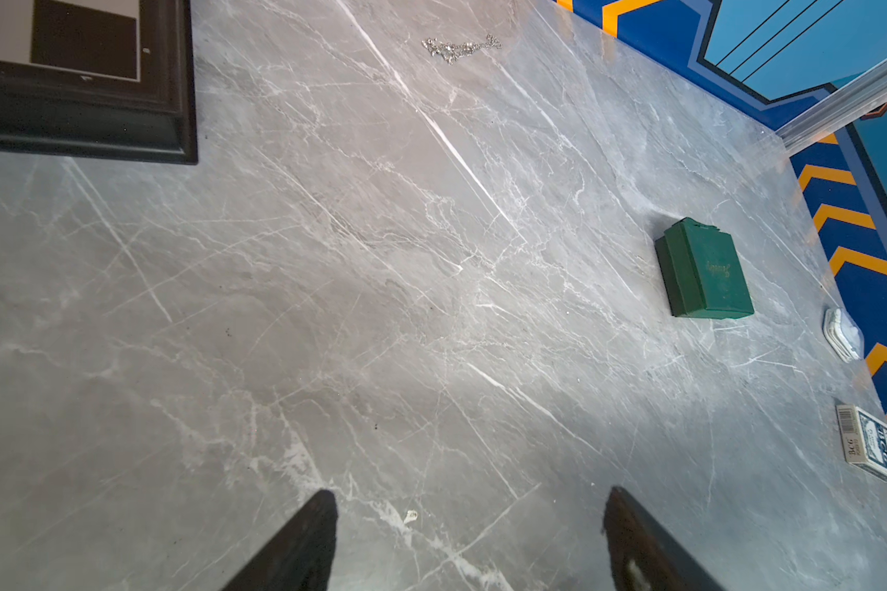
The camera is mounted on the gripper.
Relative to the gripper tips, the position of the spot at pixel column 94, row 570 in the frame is lower.
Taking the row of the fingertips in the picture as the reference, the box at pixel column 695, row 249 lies above it.
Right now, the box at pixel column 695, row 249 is 34.5 centimetres from the gripper tips.
